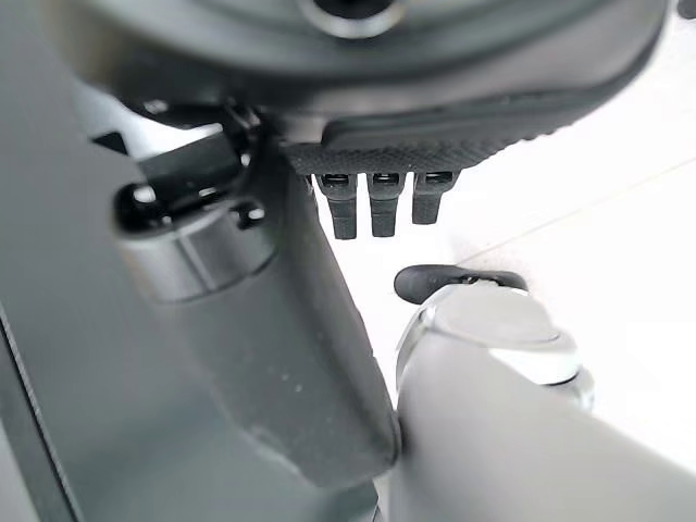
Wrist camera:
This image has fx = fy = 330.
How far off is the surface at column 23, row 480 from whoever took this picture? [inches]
7.6 inches

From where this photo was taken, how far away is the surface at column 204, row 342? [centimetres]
6.1 centimetres

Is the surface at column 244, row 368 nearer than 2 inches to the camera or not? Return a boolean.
False

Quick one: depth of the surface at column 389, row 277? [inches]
20.4 inches

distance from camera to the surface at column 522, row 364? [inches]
8.0 inches

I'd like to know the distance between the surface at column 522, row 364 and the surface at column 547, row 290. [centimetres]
30.7 centimetres

